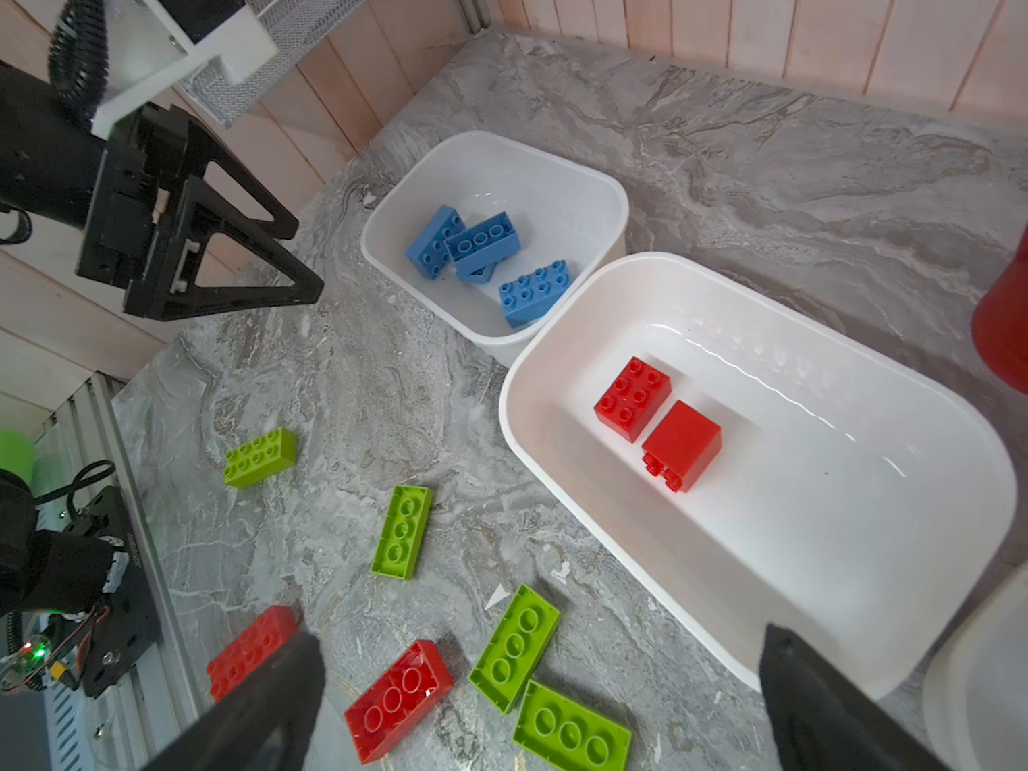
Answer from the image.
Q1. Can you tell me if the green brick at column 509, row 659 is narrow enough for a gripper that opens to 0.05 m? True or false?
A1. True

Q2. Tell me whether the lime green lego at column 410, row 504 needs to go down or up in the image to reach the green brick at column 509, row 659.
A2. Down

